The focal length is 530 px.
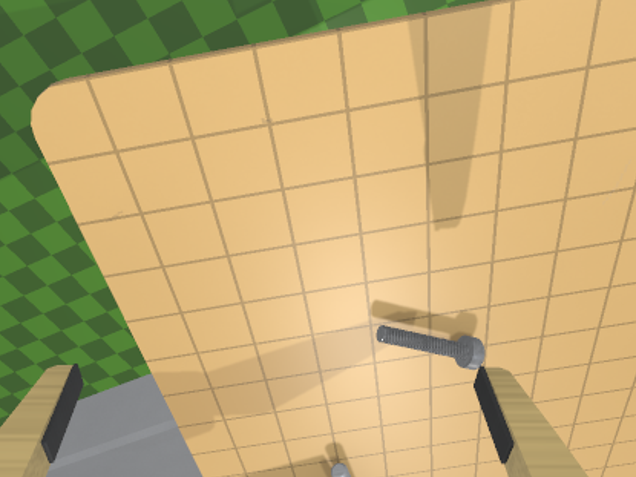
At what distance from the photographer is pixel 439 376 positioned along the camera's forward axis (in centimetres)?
17.6

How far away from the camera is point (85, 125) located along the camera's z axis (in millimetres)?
109

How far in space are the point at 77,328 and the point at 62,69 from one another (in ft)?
1.767

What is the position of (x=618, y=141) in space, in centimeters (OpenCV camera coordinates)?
(7.0, -2.3, 12.7)

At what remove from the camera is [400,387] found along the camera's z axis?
0.178 m

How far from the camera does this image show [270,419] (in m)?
0.182

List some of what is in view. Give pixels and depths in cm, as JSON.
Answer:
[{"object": "bolt", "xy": [458, 348], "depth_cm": 15.9}]

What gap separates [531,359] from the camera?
0.576ft

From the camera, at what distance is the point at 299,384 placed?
0.171 m

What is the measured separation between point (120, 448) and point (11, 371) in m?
1.092

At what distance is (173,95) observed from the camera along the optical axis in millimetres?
107

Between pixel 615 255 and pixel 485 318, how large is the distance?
0.039 metres

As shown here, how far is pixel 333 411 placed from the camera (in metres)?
0.182

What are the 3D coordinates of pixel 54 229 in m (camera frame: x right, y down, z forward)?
(-0.456, -0.016, 0.882)
